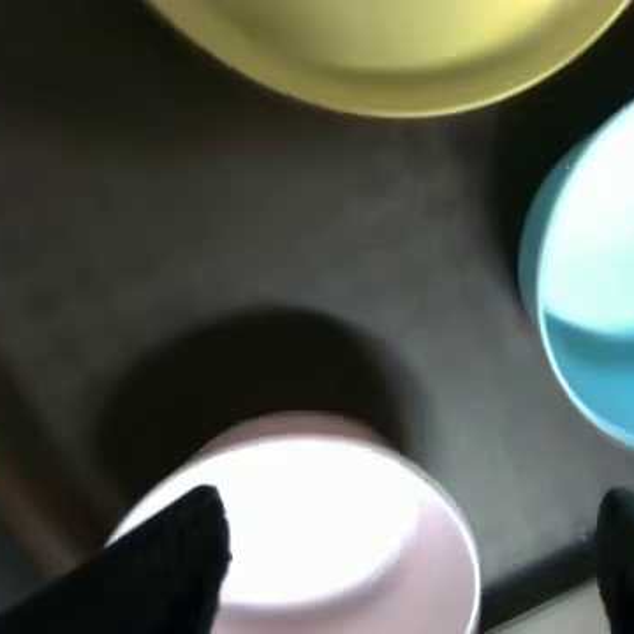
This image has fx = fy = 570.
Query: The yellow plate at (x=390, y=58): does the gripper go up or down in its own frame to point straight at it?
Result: up
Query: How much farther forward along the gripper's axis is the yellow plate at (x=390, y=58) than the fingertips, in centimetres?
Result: 13.5
